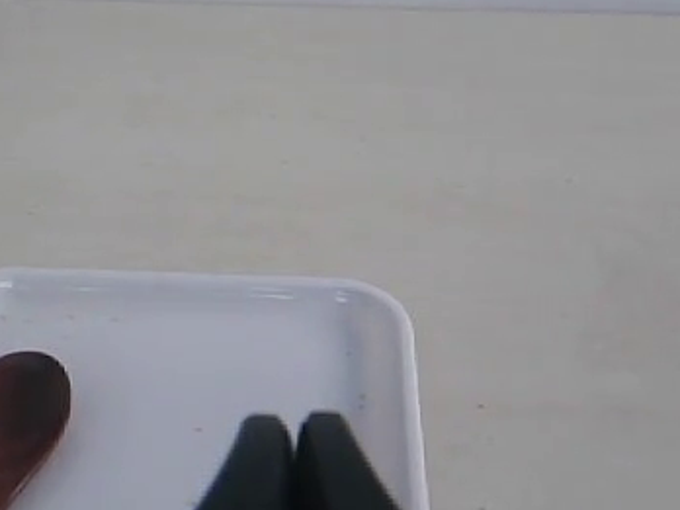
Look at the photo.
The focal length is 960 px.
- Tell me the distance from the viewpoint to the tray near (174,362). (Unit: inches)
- 15.6 inches
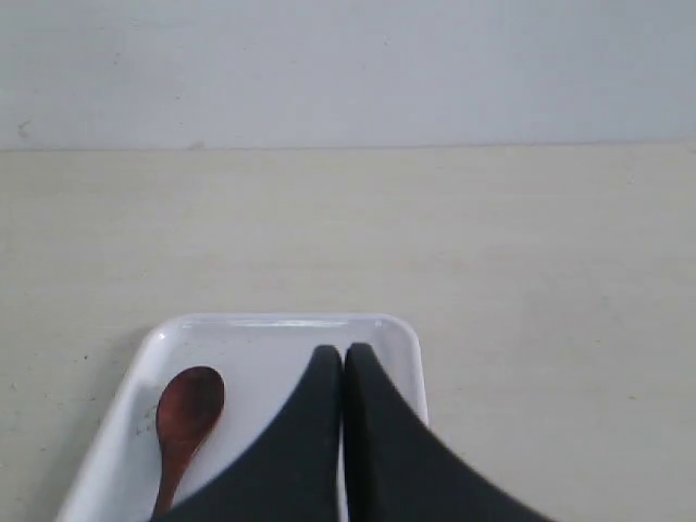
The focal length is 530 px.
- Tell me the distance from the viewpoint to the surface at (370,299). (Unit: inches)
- 17.7 inches
